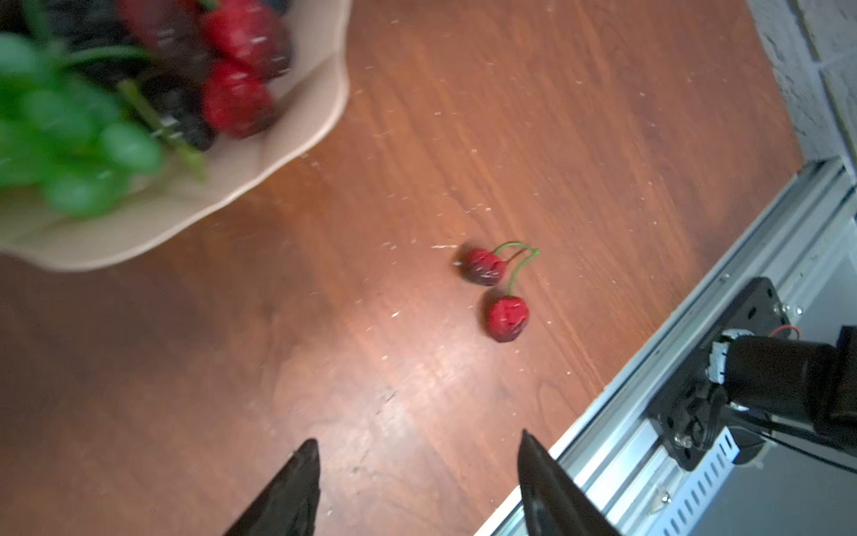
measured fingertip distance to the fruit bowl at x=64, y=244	0.148 metres.
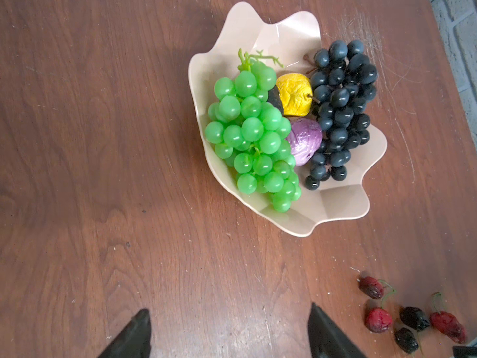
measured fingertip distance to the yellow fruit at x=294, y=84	0.251 metres.
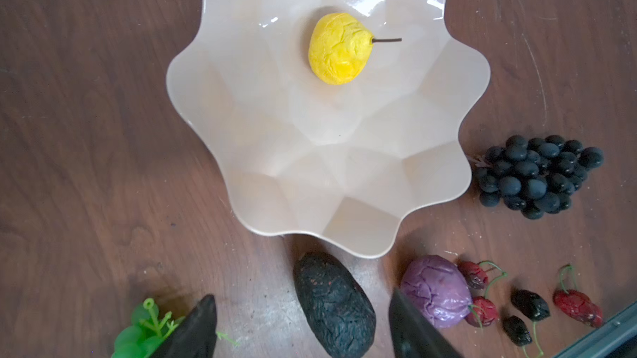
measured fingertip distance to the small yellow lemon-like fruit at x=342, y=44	0.178 metres.
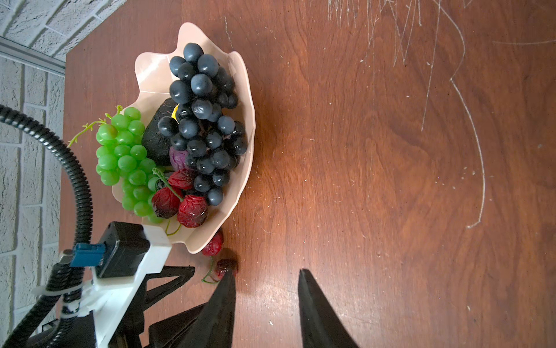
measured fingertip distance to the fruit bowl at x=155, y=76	0.301 metres.
